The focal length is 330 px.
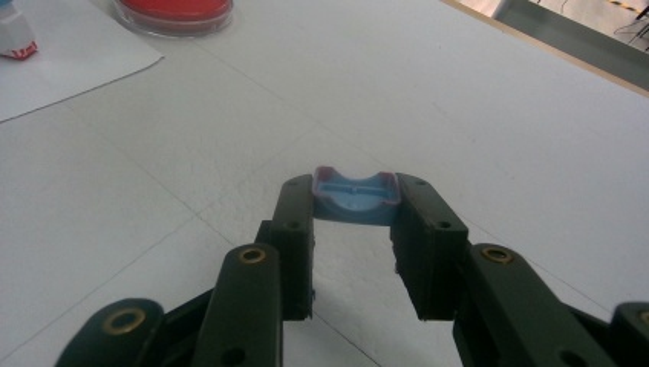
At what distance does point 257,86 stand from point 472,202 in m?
0.147

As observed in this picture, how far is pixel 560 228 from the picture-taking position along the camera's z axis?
0.623 feet

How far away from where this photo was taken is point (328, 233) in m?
0.152

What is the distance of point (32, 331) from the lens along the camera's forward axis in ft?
0.346

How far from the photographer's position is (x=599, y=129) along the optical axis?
281mm

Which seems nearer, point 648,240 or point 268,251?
point 268,251

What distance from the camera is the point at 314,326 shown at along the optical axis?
0.124m

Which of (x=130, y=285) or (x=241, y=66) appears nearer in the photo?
(x=130, y=285)

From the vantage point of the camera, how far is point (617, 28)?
71.37 inches

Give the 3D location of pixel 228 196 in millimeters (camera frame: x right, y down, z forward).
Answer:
(-44, 6, 154)

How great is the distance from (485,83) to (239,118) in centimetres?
21.9

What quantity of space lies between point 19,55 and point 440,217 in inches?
8.99

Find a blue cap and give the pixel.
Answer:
(355,201)

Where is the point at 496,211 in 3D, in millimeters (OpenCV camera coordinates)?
(98, 16, 188)

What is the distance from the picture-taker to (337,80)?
23.5 centimetres

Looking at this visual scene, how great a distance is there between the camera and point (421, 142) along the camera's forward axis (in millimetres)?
213

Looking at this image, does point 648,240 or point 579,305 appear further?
point 648,240

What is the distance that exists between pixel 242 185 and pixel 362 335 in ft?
0.279
